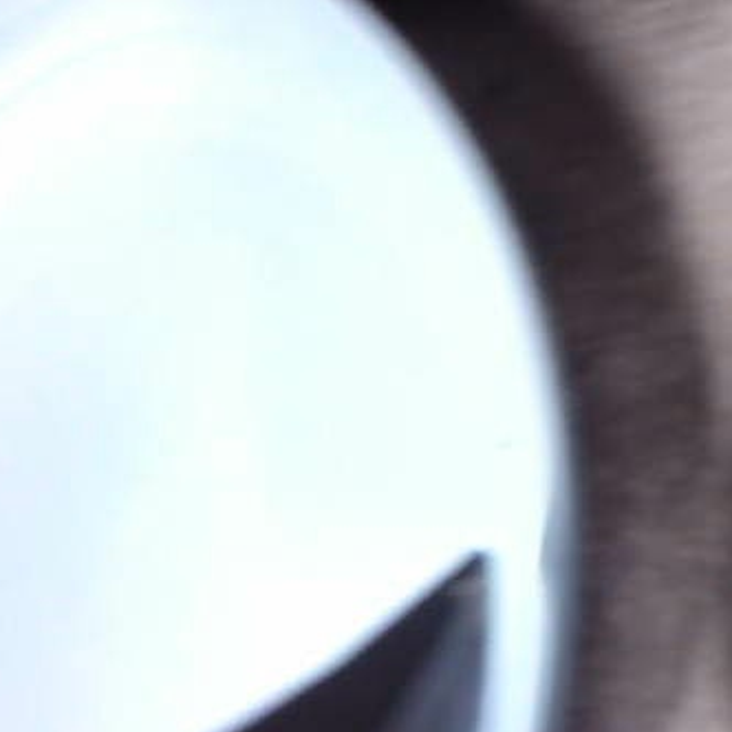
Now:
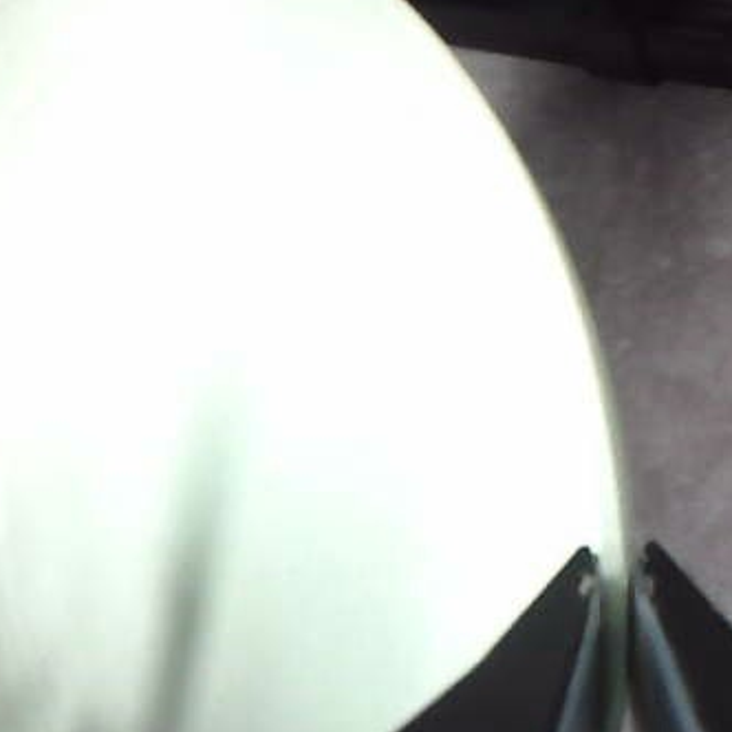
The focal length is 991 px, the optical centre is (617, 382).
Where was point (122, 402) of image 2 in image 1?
out of view
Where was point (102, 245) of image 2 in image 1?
out of view
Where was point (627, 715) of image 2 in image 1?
on the gripper
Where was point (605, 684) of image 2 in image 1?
on the gripper
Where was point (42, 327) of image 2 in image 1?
out of view
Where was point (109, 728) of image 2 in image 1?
out of view
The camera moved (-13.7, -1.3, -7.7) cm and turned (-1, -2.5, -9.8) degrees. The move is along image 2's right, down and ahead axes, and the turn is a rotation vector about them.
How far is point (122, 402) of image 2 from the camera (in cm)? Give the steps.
Same point in image 1: out of view, so can't triangulate
Depth by eye: about 20.1 cm
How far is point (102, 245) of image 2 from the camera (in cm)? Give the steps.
Same point in image 1: out of view, so can't triangulate
Depth by eye: about 19.4 cm
